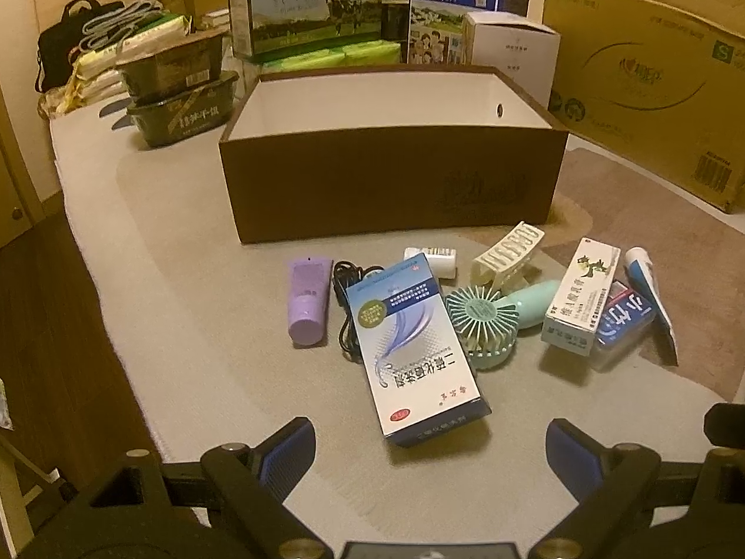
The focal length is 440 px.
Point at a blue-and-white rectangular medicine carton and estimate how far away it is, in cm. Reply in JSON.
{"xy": [416, 351], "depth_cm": 28.0}
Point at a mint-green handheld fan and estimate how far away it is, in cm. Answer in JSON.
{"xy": [484, 321], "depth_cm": 33.2}
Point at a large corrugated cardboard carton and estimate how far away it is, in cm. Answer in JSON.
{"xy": [667, 68], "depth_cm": 51.2}
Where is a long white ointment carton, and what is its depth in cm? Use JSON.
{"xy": [584, 298], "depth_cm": 32.4}
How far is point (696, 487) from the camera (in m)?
0.072
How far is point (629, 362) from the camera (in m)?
0.358
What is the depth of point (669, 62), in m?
0.503
